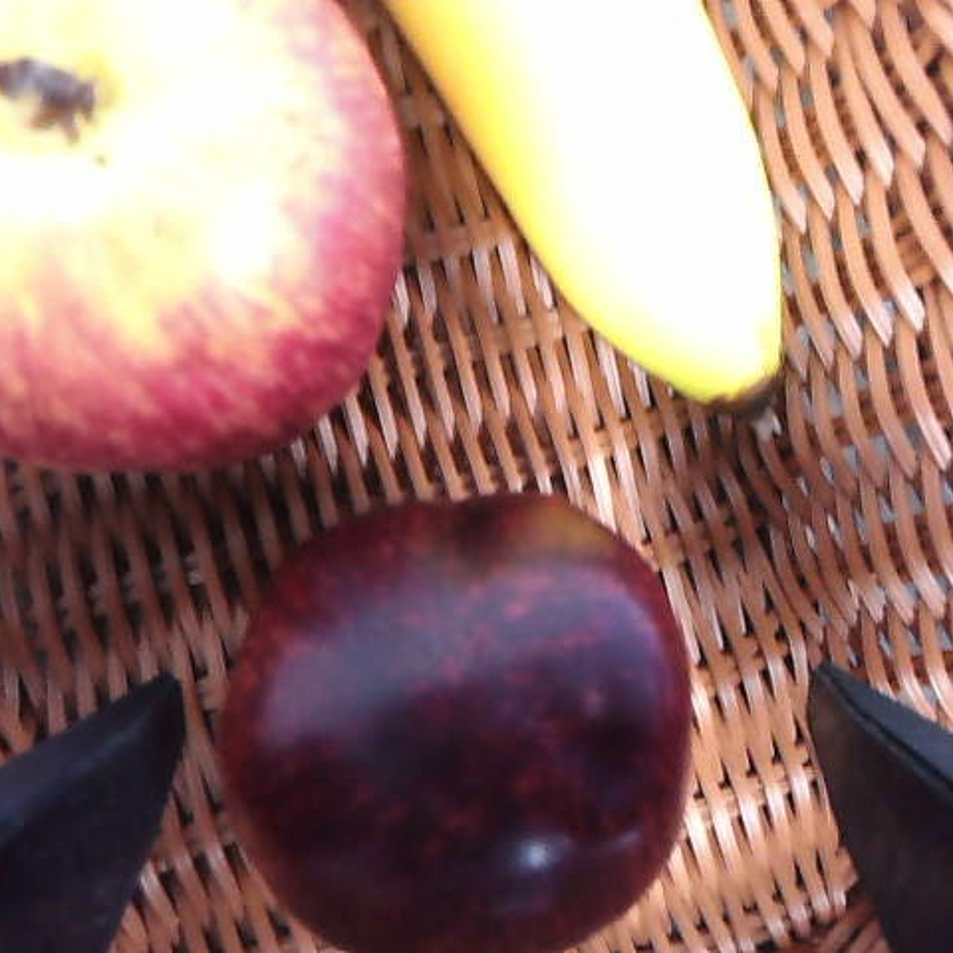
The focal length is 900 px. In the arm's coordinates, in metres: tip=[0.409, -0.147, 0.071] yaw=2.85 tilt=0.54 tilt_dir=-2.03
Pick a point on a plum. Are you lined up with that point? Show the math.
Plum: pixel (459, 719)
Where the gripper would land: (506, 694)
Offset right in the image ~ -0.007 m
Offset up in the image ~ -0.001 m
Image right, in the arm's axes = (cos(yaw), sin(yaw)) = (cos(2.85), sin(2.85)) = (-0.958, 0.287)
Image up, in the arm's axes = (-sin(yaw), cos(yaw)) = (-0.287, -0.958)
Move = offset right * image right + offset up * image up = -0.007 * (-0.958, 0.287) + (-0.001) * (-0.287, -0.958) = (0.007, -0.001) m
New position = tip + move = (0.409, -0.147) + (0.007, -0.001) = (0.416, -0.148) m
Distance to move = sqrt(0.007**2 + (-0.001)**2) = 0.007 m
Lined up (within 0.02 m)? 0.007 < 0.02, so yes
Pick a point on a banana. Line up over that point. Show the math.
Banana: pixel (614, 179)
Where the gripper would land: (506, 694)
Offset right in the image ~ 0.016 m
Offset up in the image ~ 0.073 m
Image right, in the arm's axes = (cos(yaw), sin(yaw)) = (cos(2.85), sin(2.85)) = (-0.958, 0.287)
Image up, in the arm's axes = (-sin(yaw), cos(yaw)) = (-0.287, -0.958)
Move = offset right * image right + offset up * image up = 0.016 * (-0.958, 0.287) + 0.073 * (-0.287, -0.958) = (-0.036, -0.065) m
New position = tip + move = (0.409, -0.147) + (-0.036, -0.065) = (0.373, -0.212) m
Distance to move = sqrt((-0.036)**2 + (-0.065)**2) = 0.074 m
Lined up before moving (within 0.02 m)? 0.074 >= 0.02, so no
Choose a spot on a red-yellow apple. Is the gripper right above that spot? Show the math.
Red-yellow apple: pixel (108, 219)
Where the gripper would land: (506, 694)
Offset right in the image ~ -0.043 m
Offset up in the image ~ 0.050 m
Image right, in the arm's axes = (cos(yaw), sin(yaw)) = (cos(2.85), sin(2.85)) = (-0.958, 0.287)
Image up, in the arm's axes = (-sin(yaw), cos(yaw)) = (-0.287, -0.958)
Move = offset right * image right + offset up * image up = -0.043 * (-0.958, 0.287) + 0.050 * (-0.287, -0.958) = (0.027, -0.060) m
New position = tip + move = (0.409, -0.147) + (0.027, -0.060) = (0.436, -0.207) m
Distance to move = sqrt(0.027**2 + (-0.060)**2) = 0.066 m
Lined up (within 0.02 m)? 0.066 >= 0.02, so no
